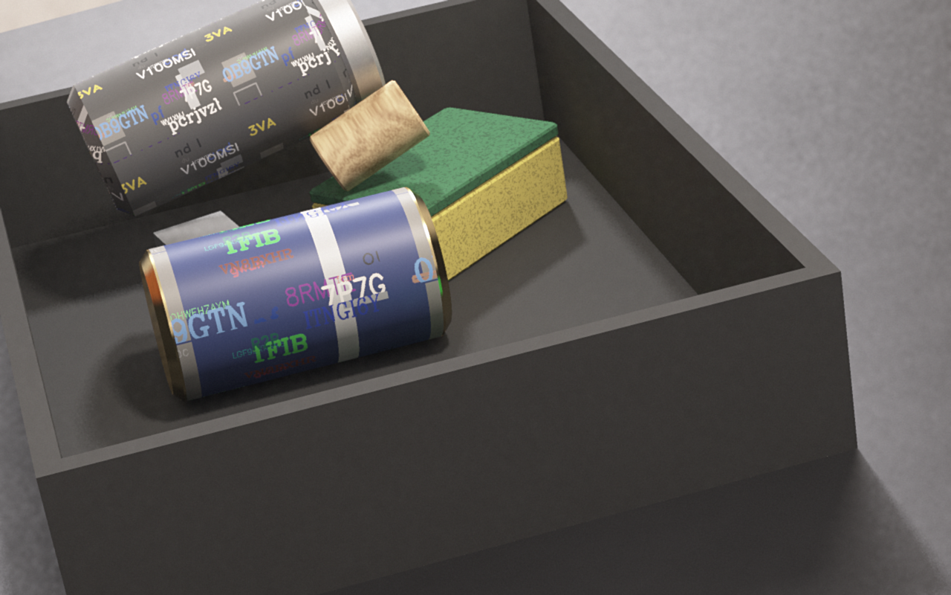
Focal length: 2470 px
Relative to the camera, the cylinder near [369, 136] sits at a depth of 111.2 cm.
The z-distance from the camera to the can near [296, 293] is 102.4 cm.
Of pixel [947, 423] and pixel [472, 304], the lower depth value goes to pixel [947, 423].
